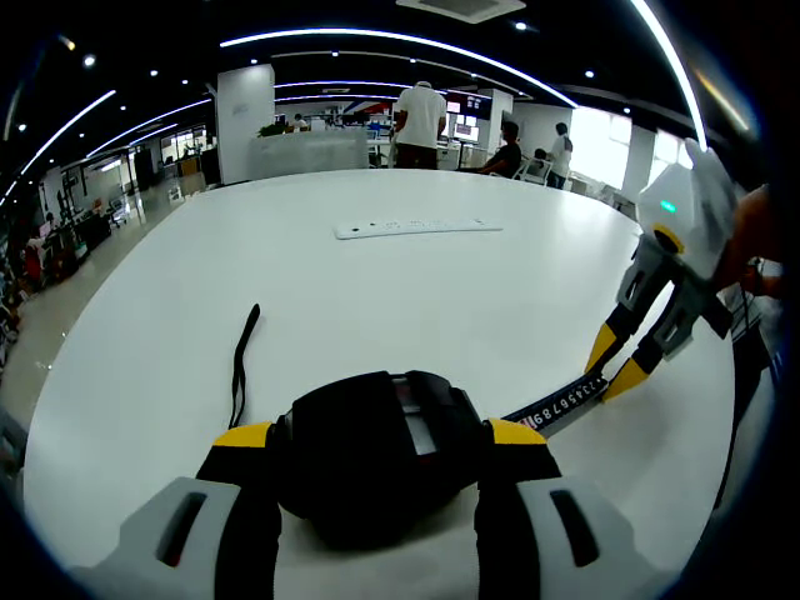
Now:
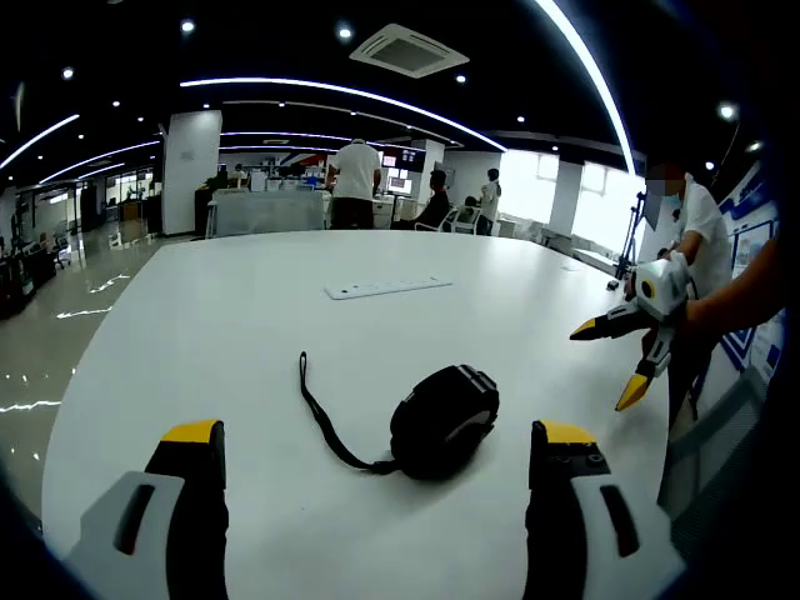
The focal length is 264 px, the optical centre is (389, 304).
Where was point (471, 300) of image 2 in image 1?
[516, 252]
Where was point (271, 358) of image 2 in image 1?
[229, 308]
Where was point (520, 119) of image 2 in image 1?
[589, 74]
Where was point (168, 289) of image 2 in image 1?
[177, 237]
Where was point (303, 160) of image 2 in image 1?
[367, 108]
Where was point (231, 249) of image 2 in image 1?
[258, 191]
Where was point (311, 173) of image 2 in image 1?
[376, 120]
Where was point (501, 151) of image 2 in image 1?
[572, 107]
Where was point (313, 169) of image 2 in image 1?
[378, 116]
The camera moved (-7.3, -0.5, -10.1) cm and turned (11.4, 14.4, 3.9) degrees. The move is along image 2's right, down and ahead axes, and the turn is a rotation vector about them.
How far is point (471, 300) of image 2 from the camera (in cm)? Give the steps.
In image 1: (516, 252)
Lens distortion: too large to triangulate
Depth by eye ≈ 51.9 cm
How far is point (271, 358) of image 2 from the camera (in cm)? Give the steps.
In image 1: (229, 308)
Lens distortion: too large to triangulate
Depth by eye ≈ 27.7 cm
